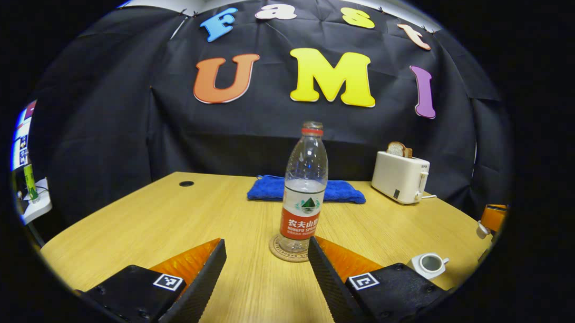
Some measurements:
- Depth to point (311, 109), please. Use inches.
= 23.0
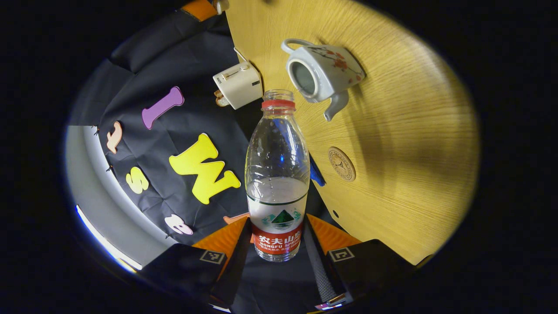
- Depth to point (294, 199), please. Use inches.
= 4.1
